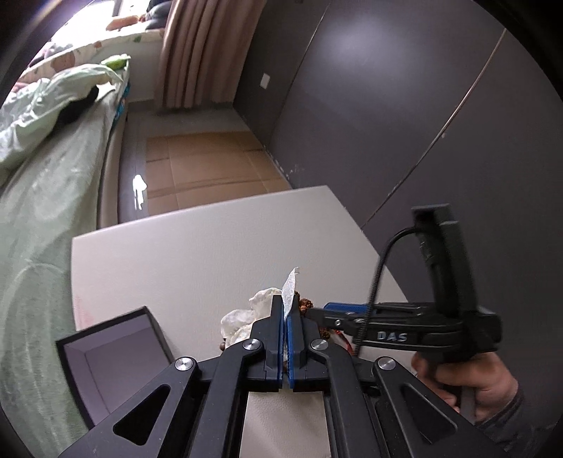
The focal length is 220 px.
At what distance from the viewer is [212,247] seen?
25.8 centimetres

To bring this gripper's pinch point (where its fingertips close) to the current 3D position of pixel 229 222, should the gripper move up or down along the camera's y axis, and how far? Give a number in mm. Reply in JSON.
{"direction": "up", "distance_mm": 66}

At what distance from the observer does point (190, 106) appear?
118.4 cm

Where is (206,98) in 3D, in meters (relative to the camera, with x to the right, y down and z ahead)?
(-0.560, -1.066, 1.238)

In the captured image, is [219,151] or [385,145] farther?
[219,151]

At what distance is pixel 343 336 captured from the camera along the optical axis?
0.798ft

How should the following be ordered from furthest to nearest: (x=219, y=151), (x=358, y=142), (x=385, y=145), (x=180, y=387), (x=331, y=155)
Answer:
(x=219, y=151) > (x=331, y=155) > (x=358, y=142) > (x=385, y=145) > (x=180, y=387)

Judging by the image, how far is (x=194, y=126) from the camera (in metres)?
1.156

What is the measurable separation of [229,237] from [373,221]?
23.60 inches

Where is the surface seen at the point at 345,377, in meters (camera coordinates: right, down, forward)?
(0.021, 0.044, 0.061)

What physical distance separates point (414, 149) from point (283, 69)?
0.833 m

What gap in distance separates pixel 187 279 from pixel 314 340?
0.185m

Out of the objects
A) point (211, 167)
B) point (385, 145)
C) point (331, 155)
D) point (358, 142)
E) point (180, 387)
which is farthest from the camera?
point (211, 167)

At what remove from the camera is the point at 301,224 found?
326 mm

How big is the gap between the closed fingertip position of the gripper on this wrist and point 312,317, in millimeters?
77

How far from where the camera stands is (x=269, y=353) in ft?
0.257

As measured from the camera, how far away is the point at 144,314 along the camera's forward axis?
0.139 m

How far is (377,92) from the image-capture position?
1.786 ft

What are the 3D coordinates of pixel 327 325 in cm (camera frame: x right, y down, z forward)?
(3.9, 7.1, 18.0)

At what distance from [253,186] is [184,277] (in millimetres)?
836

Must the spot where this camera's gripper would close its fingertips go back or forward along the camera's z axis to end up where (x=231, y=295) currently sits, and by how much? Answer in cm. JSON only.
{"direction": "forward", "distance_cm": 10.3}

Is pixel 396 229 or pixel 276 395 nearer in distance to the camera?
pixel 276 395

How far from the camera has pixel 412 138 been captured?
51.2cm

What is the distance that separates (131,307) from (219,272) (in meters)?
0.112

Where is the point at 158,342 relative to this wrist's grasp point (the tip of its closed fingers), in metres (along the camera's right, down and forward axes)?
(-0.096, 0.040, 0.004)

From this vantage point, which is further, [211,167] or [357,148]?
[211,167]

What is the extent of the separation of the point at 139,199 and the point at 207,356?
83.9 centimetres
